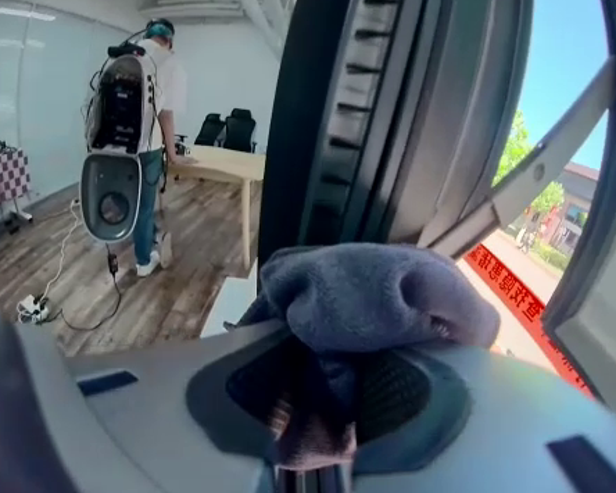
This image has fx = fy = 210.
[INFO] front-most of point 233,96, the cloth at 371,296: cloth at 371,296
[INFO] point 240,53 observed depth (meters): 2.5
[INFO] deeper of point 247,134 and point 358,336: point 247,134
